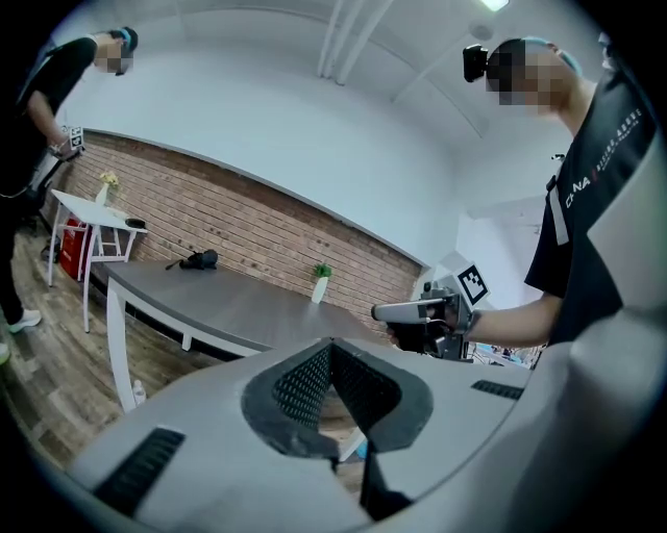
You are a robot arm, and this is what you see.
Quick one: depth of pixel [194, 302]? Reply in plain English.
The distance between the lens and pixel [194, 302] is 39.4 cm.

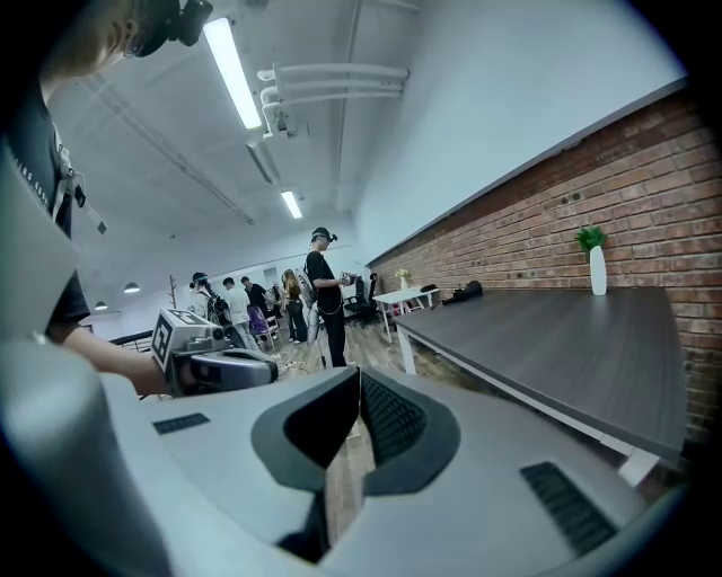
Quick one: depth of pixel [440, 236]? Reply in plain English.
The distance between the lens and pixel [440, 236] is 162.4 cm.

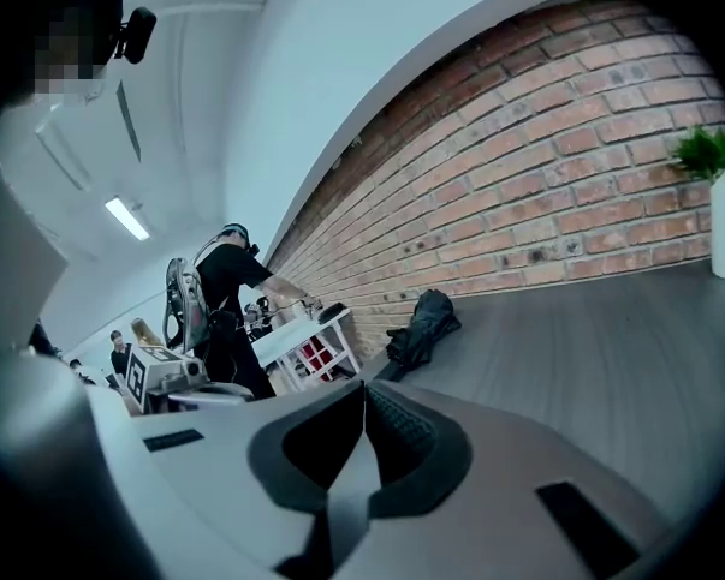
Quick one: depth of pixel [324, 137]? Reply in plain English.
The distance between the lens and pixel [324, 137] is 53.7 cm.

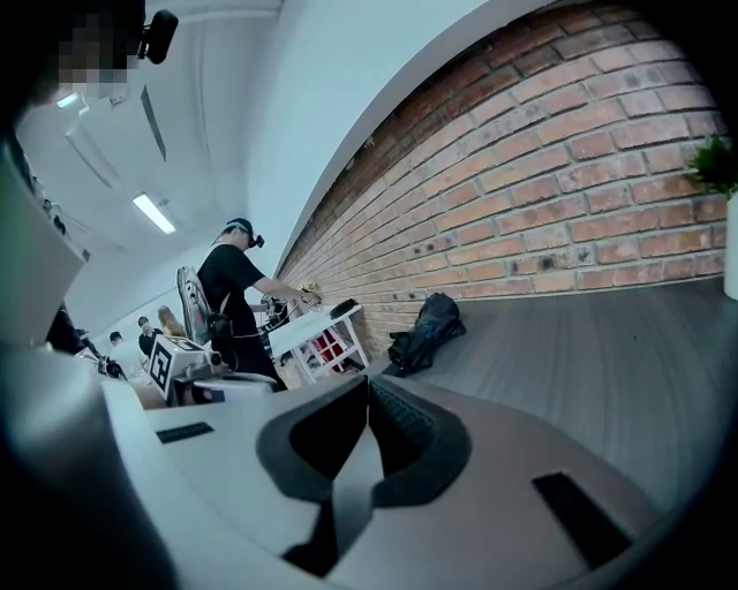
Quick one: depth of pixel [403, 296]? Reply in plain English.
The distance between the lens and pixel [403, 296] is 81.3 cm.

